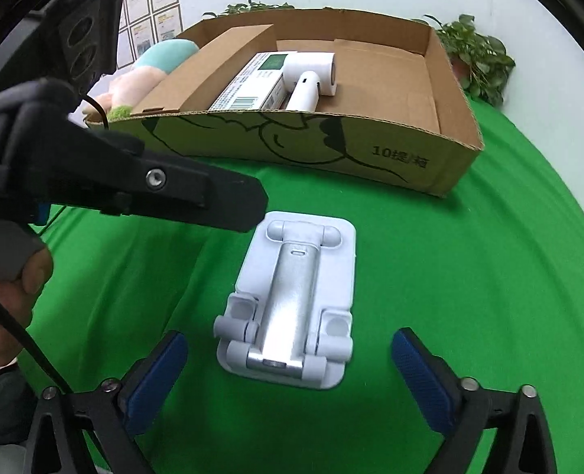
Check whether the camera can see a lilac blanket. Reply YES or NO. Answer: NO
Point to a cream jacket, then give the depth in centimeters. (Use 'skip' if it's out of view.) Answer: skip
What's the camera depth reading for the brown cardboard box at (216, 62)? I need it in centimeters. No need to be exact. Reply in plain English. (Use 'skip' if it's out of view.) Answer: The z-distance from the camera to the brown cardboard box at (216, 62) is 22 centimeters.
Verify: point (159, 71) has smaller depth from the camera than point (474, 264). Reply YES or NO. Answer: NO
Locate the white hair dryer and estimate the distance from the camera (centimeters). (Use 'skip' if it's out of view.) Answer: (309, 78), 21 centimeters
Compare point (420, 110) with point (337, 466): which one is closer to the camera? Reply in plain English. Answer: Looking at point (420, 110) and point (337, 466), what sits nearer the lens is point (337, 466).
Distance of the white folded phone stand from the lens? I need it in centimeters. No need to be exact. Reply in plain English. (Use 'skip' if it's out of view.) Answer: In camera coordinates, the white folded phone stand has a depth of 12 centimeters.
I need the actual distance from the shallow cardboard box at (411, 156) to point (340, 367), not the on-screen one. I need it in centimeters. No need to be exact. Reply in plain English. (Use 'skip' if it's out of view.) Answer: Going straight from the shallow cardboard box at (411, 156) to point (340, 367) covers 15 centimeters.
